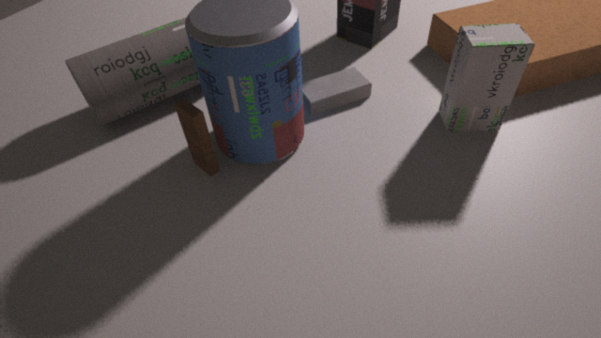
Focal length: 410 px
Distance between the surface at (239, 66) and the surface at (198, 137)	6.3 centimeters
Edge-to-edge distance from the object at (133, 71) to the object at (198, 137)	7.4 centimeters
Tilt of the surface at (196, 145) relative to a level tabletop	89°
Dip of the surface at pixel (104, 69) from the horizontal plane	37°
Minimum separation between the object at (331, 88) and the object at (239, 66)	1.2 centimeters
